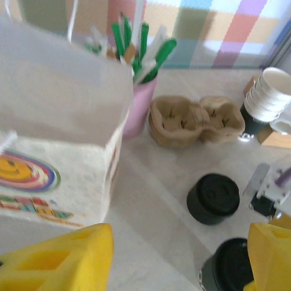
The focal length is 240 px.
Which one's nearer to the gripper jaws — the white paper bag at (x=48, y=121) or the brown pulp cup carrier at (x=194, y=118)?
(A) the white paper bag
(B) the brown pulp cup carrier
A
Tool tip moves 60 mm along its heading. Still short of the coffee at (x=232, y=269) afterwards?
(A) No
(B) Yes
B
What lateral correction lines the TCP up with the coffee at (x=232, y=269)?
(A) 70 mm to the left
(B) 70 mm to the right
B
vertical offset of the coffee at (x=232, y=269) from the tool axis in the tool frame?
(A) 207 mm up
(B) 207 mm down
B
